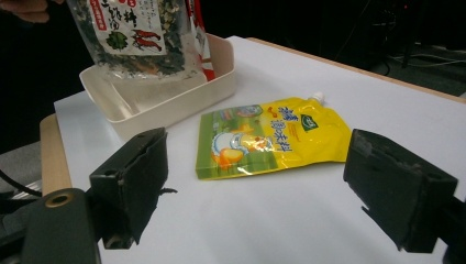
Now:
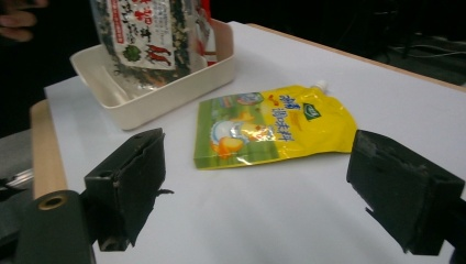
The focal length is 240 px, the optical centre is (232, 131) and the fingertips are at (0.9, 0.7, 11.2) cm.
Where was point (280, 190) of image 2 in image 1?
[279, 199]
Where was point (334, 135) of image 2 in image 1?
[331, 145]
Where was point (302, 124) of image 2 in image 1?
[300, 135]
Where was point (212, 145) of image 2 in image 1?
[213, 156]
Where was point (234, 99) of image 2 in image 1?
[234, 112]
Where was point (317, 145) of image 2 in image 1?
[314, 155]
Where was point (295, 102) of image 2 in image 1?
[293, 114]
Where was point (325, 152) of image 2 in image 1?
[322, 162]
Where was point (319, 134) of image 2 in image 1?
[316, 144]
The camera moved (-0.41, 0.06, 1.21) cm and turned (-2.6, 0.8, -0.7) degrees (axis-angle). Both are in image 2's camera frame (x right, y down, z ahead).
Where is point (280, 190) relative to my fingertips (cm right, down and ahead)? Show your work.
Same point in image 1: (279, 199)
Lens distortion: small
Corrected for the turn = (279, 199) rotated by (2.6, -0.8, 0.7) degrees = (274, 188)
Parallax in x = 274 − 280 = -6 px, too small to triangulate
Depth ≈ 25.0 cm
Right of the camera = (x − centre x) × depth ÷ focal length = (280 − 232) × 25.0 ÷ 240 = 5.0 cm
Down from the camera = (y − centre y) × depth ÷ focal length = (190 − 131) × 25.0 ÷ 240 = 6.1 cm
From the fingertips = (right, down, depth) − fingertips = (5.0, 6.1, 25.0) − (0.9, 0.7, 11.2) = (4.1, 5.4, 13.8) cm
Is that point where the fingertips would close? no
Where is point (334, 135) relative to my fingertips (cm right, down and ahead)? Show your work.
Same point in image 1: (331, 145)
Lens distortion: small
Corrected for the turn = (331, 145) rotated by (2.6, -0.8, 0.7) degrees = (327, 135)
Parallax in x = 327 − 334 = -7 px, too small to triangulate
Depth ≈ 28.1 cm
Right of the camera = (x − centre x) × depth ÷ focal length = (334 − 232) × 28.1 ÷ 240 = 11.9 cm
Down from the camera = (y − centre y) × depth ÷ focal length = (135 − 131) × 28.1 ÷ 240 = 0.5 cm
From the fingertips = (right, down, depth) − fingertips = (11.9, 0.5, 28.1) − (0.9, 0.7, 11.2) = (11.0, -0.2, 16.9) cm
Is that point where the fingertips would close? no
